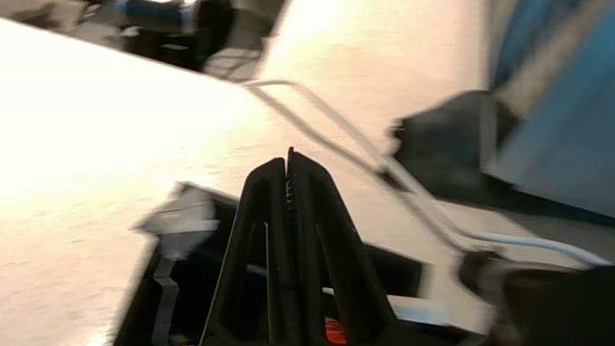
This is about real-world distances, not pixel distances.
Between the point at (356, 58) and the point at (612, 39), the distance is 10.8 inches.
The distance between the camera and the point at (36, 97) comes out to 18.8 inches.
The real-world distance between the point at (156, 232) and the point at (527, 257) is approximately 12.3 inches.
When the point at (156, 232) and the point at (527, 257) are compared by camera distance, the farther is the point at (527, 257).
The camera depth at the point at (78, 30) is 57.4 inches.
